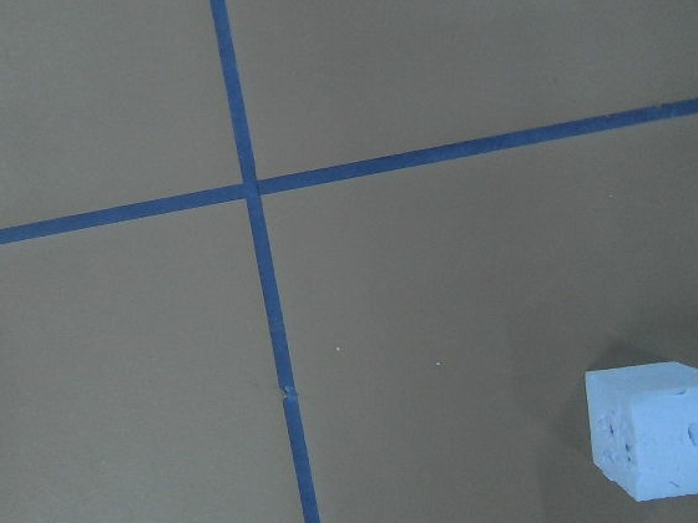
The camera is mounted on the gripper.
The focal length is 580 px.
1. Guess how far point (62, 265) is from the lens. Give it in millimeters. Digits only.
383
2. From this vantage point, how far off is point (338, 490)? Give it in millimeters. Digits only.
387
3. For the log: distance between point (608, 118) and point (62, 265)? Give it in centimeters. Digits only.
37.3
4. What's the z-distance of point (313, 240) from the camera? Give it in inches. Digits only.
15.1
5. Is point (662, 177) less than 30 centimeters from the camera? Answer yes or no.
No
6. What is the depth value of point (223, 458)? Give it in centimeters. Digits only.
38.6
